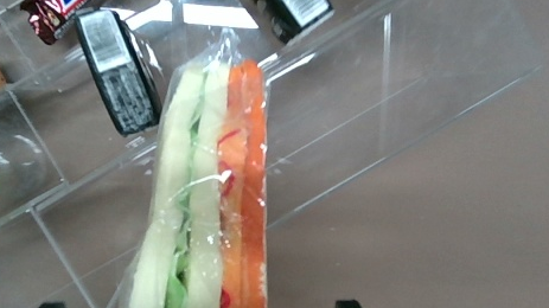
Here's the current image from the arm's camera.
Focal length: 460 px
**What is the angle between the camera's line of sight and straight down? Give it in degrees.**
8

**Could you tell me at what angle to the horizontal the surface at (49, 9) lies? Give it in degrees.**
18

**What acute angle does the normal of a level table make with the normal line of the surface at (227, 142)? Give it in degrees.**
42

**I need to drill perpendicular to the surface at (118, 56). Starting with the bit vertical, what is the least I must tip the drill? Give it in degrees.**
5

